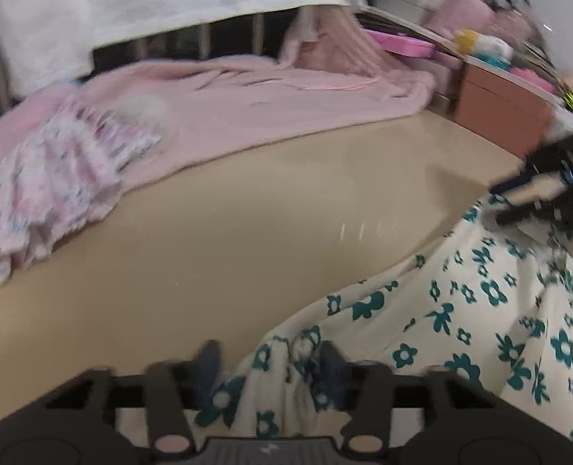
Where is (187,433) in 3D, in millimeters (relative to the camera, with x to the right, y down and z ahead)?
(-21, 42, 58)

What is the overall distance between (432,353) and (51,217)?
29.3cm

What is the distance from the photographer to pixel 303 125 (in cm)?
44.1

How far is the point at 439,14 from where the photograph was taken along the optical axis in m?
0.62

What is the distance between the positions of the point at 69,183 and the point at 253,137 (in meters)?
0.23

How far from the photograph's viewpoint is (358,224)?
293 mm

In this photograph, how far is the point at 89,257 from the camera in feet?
0.77

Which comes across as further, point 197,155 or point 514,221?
point 197,155

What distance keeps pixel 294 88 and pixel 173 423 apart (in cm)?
60.9

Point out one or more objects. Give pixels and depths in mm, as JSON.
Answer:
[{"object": "fluffy pink blanket", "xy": [271, 97], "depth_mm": 513}]

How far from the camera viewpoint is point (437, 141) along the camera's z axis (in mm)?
492

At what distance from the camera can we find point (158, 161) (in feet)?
1.06

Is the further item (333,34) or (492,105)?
(333,34)

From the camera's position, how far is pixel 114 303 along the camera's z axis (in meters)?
0.20

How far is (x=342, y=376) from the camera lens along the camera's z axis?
0.10m

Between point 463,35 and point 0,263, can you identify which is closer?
point 0,263

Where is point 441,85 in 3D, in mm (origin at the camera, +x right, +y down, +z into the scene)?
(341, -335, 620)

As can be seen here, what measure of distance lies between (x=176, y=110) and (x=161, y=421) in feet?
1.32
